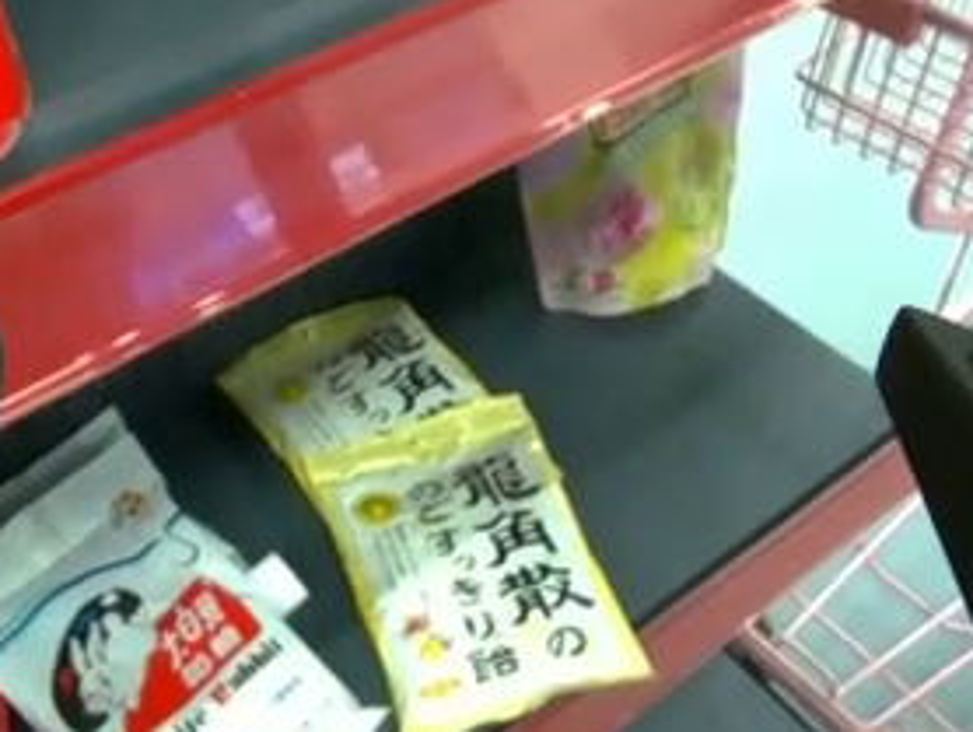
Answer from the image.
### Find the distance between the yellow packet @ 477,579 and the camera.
61 centimetres.

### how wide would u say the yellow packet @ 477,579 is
12 centimetres.

